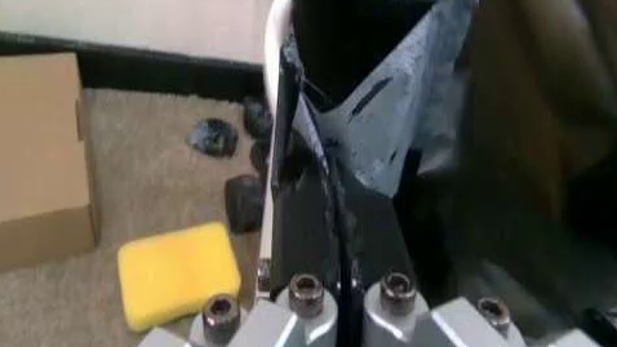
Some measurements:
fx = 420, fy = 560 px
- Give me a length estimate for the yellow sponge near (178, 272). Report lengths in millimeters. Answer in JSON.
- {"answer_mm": 114}
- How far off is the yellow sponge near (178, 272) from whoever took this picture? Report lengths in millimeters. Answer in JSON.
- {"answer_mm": 417}
